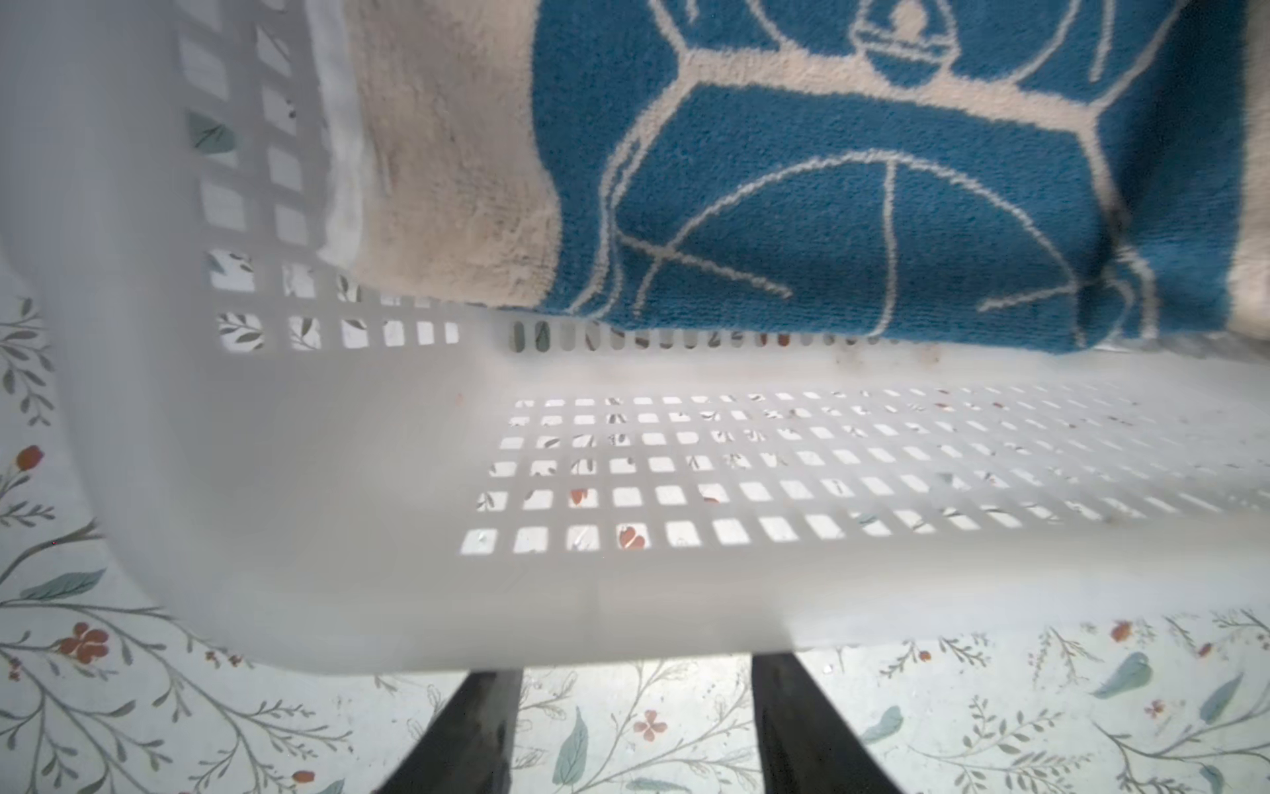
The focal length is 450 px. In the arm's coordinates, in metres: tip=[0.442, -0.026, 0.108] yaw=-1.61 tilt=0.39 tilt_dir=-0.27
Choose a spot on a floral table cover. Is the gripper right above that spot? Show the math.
Floral table cover: pixel (1131, 704)
Where the gripper would land: (615, 544)
Error right in the image ≈ 0.262 m
Error up in the image ≈ -0.106 m
Image right, in the arm's axes = (cos(yaw), sin(yaw)) = (cos(-1.61), sin(-1.61)) = (-0.039, -0.999)
Image up, in the arm's axes = (-sin(yaw), cos(yaw)) = (0.999, -0.039)
Move = error right × image right + error up × image up = 0.262 × (-0.039, -0.999) + (-0.106) × (0.999, -0.039) = (-0.116, -0.258) m
New position = tip + move = (0.442, -0.026) + (-0.116, -0.258) = (0.326, -0.284) m
Distance to move = √((-0.116)² + (-0.258)²) = 0.283 m
Lined up (within 0.02 m)? 0.283 ≥ 0.02, so no
